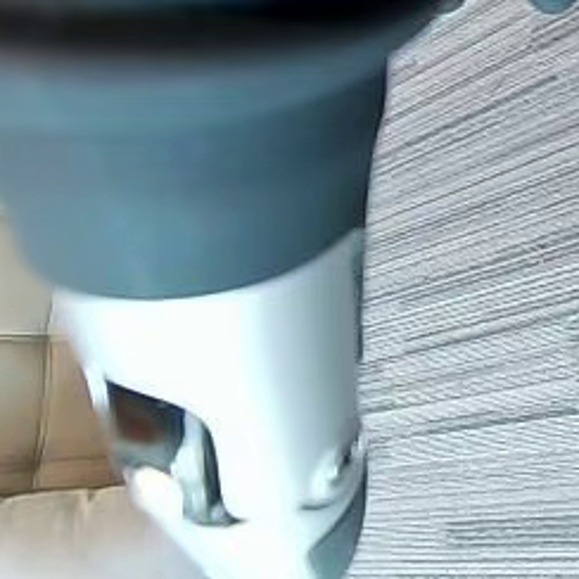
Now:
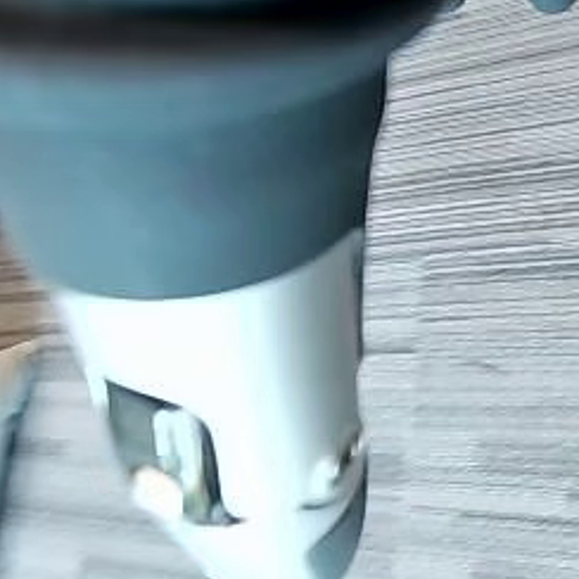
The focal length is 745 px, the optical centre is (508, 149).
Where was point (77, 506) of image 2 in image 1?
out of view
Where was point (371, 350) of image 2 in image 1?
[536, 416]
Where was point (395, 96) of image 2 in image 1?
[509, 165]
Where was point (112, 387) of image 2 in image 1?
on the gripper
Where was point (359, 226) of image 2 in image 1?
on the gripper
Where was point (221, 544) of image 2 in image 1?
on the gripper
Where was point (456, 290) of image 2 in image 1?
out of view
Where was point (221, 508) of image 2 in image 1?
on the gripper
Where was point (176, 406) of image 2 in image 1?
on the gripper
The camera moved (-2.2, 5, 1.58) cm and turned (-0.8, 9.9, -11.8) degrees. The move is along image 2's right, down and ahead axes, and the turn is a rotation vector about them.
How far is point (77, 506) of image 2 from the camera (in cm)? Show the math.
Match in image 1: out of view, so can't triangulate
Depth by eye ≈ 86.3 cm
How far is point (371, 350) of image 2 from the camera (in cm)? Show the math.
Match in image 1: (536, 416)
Lens distortion: small
With the camera's turn undone = (536, 416) rotated by (0.8, -9.9, 11.8) degrees = (353, 395)
Disparity in y = 395 - 350 = 45 px
Pixels from centre = 395 - 149 = 246 px
Depth = (focal length · move down - pixels from centre · move ahead) / disparity = (745 · 5 - 246 · 1.58) / 45 = (3725 - 388.68) / 45 = 3336.32 / 45 = 74.1 cm
